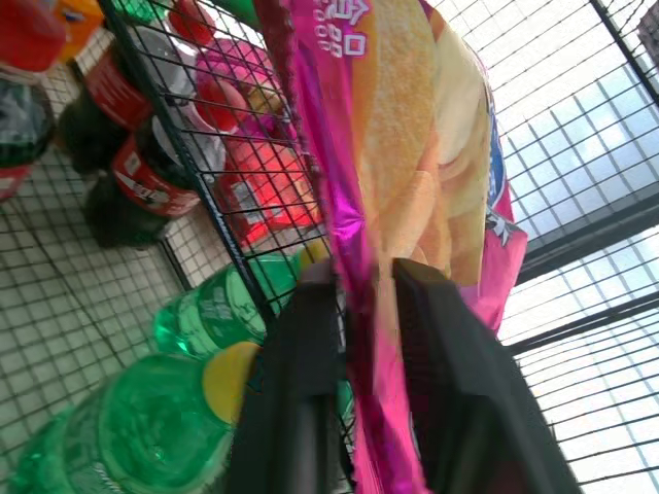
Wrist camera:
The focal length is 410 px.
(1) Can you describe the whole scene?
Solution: Dark gripper fingers reach up from the bottom of the view toward a shiny pink packet with yellow-orange pictures on it. To the left are green bottles with yellow caps and dark bottles with red labels, next to a black wire mesh divider. More wire mesh and a bright background fill the right side.
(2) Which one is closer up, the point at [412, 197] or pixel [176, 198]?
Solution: Looks like the point at [412, 197].
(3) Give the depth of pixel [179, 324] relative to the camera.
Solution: I'd estimate 29.2 cm.
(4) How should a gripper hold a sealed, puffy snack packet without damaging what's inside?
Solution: Pinch it gently by its flat sealed edge so the contents aren't crushed.
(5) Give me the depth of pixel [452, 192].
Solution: I'd say 14.2 cm.
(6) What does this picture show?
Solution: A close-up wrist view of dark gripper fingers at a shiny pink snack packet, with drink bottles and black wire mesh around it.
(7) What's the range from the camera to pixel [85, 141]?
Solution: I'd estimate 30.2 cm.
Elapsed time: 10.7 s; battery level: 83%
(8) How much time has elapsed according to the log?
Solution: 10.7 s
